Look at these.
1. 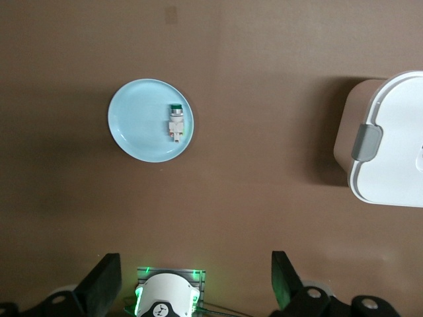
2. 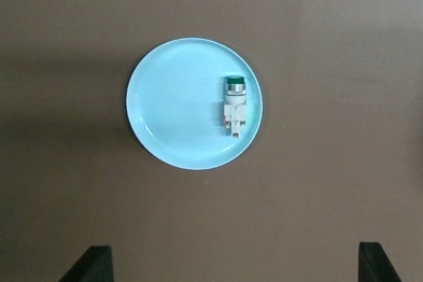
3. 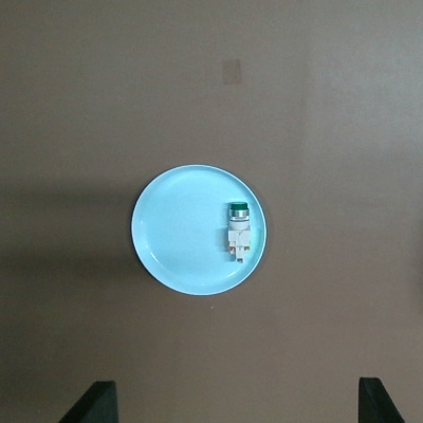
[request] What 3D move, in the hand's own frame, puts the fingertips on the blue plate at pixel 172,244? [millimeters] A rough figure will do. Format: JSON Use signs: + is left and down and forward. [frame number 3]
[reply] {"left_mm": 123, "down_mm": -9, "forward_mm": 423}
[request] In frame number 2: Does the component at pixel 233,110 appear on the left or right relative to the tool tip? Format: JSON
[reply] {"result": "left"}
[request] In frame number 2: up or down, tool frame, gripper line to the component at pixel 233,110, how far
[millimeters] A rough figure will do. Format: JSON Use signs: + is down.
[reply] {"down_mm": -9}
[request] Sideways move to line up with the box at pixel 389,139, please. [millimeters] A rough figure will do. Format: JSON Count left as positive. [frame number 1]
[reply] {"left_mm": -308}
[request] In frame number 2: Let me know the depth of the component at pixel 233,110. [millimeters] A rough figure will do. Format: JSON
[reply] {"result_mm": 550}
